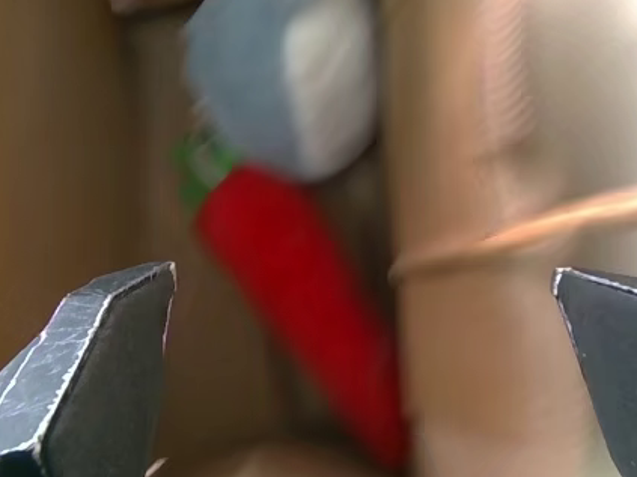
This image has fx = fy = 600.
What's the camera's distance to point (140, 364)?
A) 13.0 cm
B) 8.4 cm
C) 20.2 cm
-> B) 8.4 cm
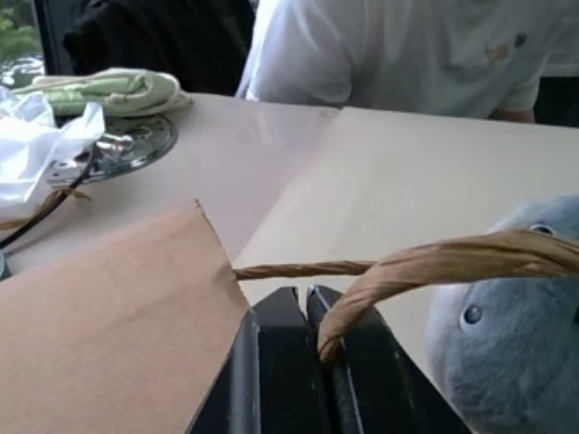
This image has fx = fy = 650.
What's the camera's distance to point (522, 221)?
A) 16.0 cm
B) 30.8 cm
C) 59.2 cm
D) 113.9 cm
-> A) 16.0 cm
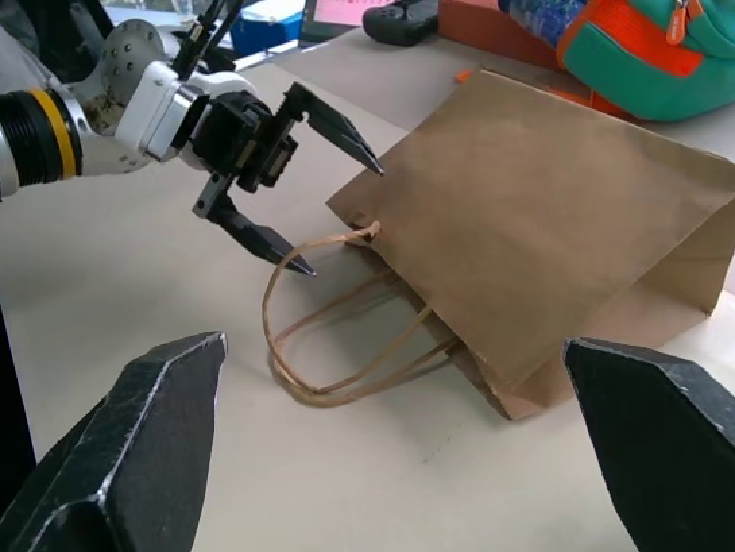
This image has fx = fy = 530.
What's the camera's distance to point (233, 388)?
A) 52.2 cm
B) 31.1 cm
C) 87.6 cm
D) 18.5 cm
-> B) 31.1 cm
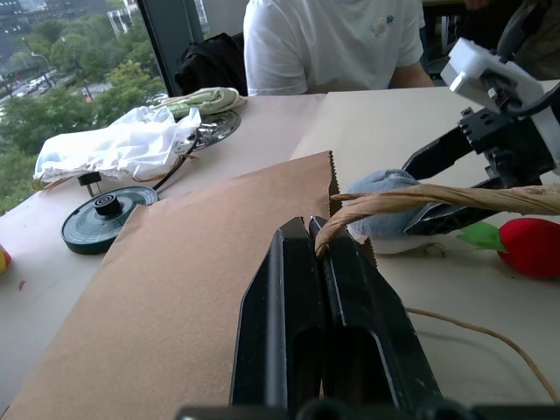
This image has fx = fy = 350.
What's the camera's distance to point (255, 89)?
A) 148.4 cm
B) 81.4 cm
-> B) 81.4 cm
